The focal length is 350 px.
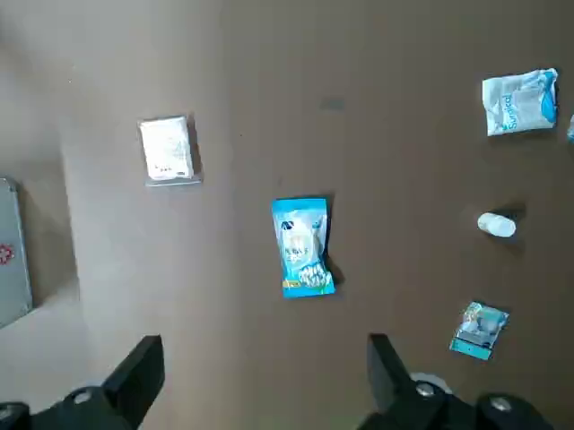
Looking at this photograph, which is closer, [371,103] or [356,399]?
[371,103]

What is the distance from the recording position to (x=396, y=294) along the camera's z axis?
0.62m

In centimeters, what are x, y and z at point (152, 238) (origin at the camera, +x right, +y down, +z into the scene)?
(-24.2, 4.0, 61.7)

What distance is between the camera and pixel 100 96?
1.899 feet

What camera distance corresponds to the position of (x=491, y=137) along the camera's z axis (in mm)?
572

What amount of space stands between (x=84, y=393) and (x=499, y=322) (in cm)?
69.6

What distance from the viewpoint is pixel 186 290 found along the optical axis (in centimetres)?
63.1

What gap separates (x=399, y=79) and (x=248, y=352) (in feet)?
1.80

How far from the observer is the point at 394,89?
0.56 metres

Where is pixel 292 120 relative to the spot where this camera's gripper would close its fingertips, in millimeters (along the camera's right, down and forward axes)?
(16, -214, 421)

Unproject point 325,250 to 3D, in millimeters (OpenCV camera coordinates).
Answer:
(65, 60, 612)

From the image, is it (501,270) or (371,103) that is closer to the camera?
(371,103)

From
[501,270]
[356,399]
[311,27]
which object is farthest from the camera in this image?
[356,399]

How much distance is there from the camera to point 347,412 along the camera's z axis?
2.167ft

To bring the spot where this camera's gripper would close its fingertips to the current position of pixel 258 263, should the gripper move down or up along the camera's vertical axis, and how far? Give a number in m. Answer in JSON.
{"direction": "down", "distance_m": 0.030}

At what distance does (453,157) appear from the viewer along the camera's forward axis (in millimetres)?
579

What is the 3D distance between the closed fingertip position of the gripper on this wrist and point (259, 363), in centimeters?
54.3

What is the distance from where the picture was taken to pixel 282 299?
62.8 cm

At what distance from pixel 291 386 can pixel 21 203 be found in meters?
0.59

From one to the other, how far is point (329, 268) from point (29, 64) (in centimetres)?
61.4

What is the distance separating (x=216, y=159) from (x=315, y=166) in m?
0.17

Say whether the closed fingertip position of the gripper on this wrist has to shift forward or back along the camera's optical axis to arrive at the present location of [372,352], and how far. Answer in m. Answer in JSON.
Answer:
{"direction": "back", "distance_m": 0.026}

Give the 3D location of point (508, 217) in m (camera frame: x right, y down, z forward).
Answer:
(0.378, 0.001, 0.592)

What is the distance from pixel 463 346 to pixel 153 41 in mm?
755

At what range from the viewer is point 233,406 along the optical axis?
26.22 inches

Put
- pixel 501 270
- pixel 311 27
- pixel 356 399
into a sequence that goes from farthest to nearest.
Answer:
pixel 356 399
pixel 501 270
pixel 311 27
